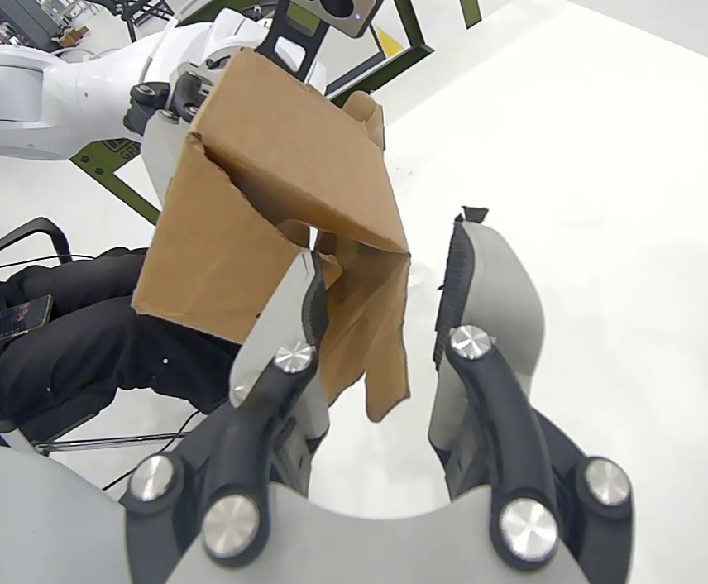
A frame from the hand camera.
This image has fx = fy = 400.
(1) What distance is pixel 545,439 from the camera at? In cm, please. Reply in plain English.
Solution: The depth of pixel 545,439 is 7.7 cm.
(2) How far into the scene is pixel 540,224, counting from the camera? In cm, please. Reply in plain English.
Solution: Pixel 540,224 has a depth from the camera of 38.3 cm.
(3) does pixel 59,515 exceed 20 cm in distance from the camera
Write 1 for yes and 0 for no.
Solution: 1
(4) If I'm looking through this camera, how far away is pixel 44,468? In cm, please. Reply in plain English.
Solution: Looking through the camera, pixel 44,468 is about 35.2 cm away.
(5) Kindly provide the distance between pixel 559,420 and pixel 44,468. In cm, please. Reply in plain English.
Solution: The real-world distance between pixel 559,420 and pixel 44,468 is approximately 42.1 cm.
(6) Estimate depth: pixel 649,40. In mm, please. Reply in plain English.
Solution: Along the camera's viewing axis, pixel 649,40 is 406 mm out.
